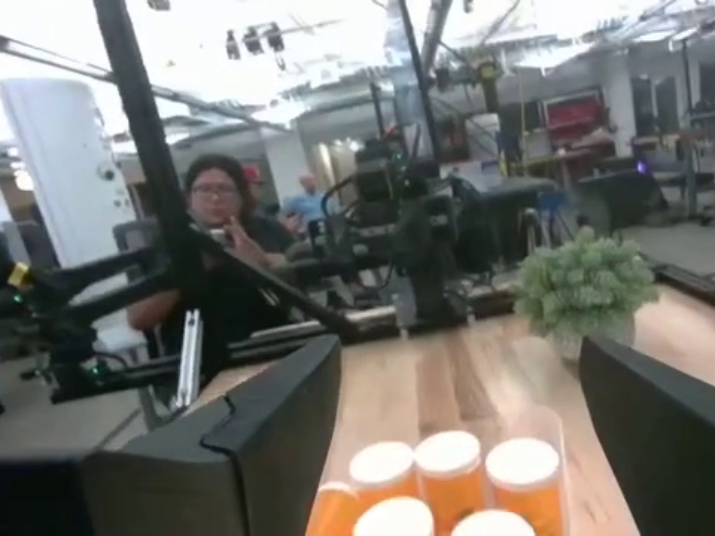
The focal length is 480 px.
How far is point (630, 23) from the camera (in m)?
3.840
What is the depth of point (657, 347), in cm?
55.8
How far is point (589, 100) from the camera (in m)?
4.004
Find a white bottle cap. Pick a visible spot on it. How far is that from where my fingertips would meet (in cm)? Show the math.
Where the fingertips would meet: at (462, 353), depth ≈ 10.9 cm
White bottle cap: at (449, 451), depth ≈ 32.7 cm
Forward = object depth - fingertip depth = 32.7 - 10.9 = 21.8 cm
Right of the fingertips ≈ 1.2 cm
Down from the fingertips ≈ 10.4 cm
Distance = √(forward² + right² + down²) = √(21.8² + 1.2² + 10.4²) = 24.2 cm
